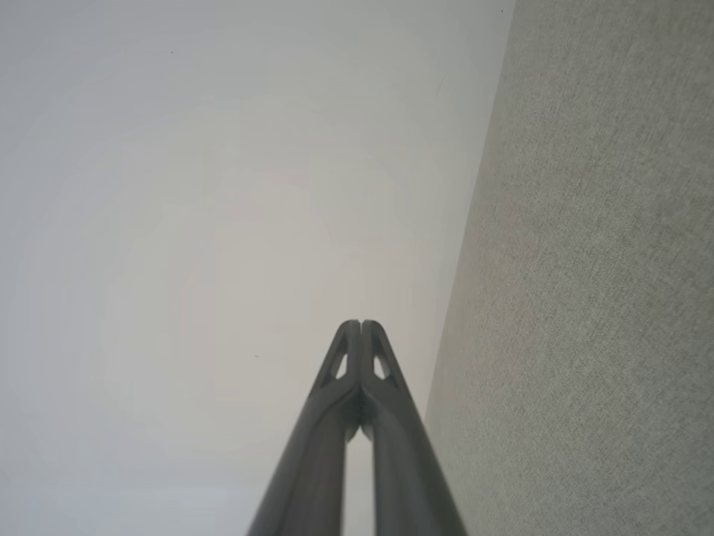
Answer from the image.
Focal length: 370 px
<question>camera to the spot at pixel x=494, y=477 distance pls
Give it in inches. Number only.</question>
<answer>11.3</answer>
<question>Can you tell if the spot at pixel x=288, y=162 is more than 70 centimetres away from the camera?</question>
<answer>No.</answer>
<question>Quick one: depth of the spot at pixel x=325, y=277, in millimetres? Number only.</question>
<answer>580</answer>
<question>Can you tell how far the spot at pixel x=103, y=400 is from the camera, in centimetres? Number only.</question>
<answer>64.8</answer>
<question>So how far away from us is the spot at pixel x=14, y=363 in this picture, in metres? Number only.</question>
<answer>0.600</answer>
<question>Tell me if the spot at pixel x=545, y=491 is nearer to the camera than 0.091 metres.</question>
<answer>No.</answer>
